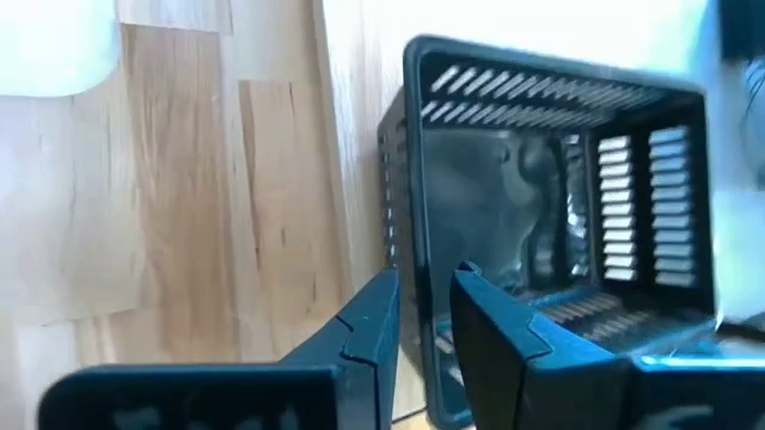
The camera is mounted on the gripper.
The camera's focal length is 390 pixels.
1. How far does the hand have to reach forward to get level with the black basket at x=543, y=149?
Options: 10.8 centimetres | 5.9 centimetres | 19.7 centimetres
10.8 centimetres
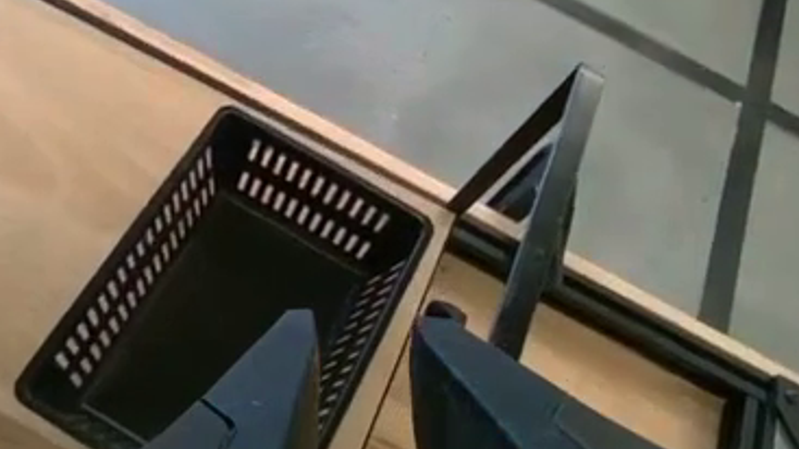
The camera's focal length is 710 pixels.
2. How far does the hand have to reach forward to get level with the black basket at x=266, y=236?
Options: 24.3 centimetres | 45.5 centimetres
24.3 centimetres
